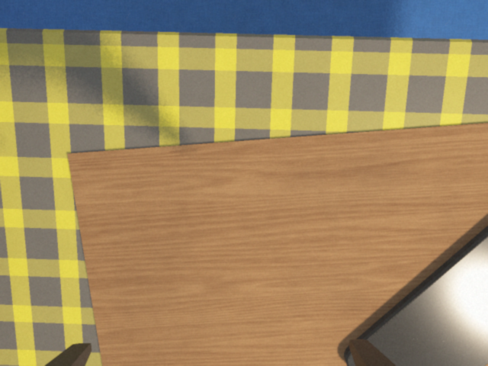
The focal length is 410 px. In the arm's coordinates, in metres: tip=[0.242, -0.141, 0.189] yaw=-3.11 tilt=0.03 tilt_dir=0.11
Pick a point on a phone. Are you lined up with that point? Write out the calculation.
Phone: pixel (440, 316)
Where the gripper would land: (233, 244)
Offset right in the picture ≈ 0.140 m
Offset up in the picture ≈ -0.047 m
Picture right, in the arm's axes = (cos(yaw), sin(yaw)) = (cos(-3.11), sin(-3.11)) = (-1.000, -0.032)
Picture up, in the arm's axes = (-sin(yaw), cos(yaw)) = (0.032, -1.000)
Move = offset right × picture right + offset up × picture up = 0.140 × (-1.000, -0.032) + (-0.047) × (0.032, -1.000) = (-0.142, 0.043) m
Target = tip + move = (0.242, -0.141) + (-0.142, 0.043) = (0.100, -0.098) m
Length of the move = √((-0.142)² + 0.043²) = 0.148 m
Lined up (within 0.02 m)? 0.148 ≥ 0.02, so no
